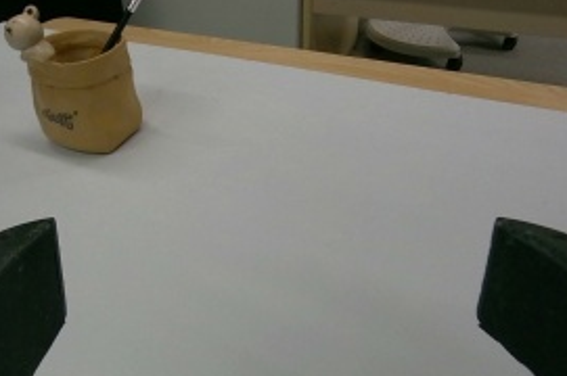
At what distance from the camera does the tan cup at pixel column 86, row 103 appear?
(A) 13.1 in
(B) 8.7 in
A
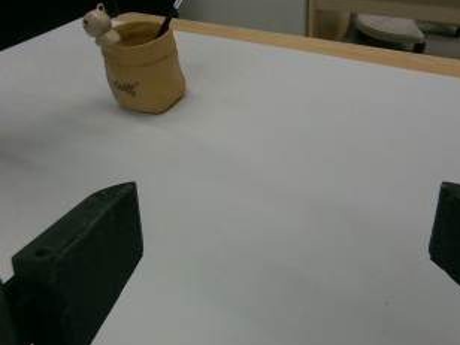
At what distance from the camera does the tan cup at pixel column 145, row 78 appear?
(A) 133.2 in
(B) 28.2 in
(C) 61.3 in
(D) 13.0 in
D
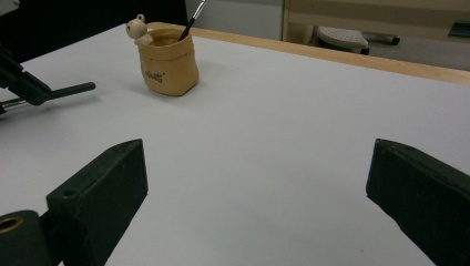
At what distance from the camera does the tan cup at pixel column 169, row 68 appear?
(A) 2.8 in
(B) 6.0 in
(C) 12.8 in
C
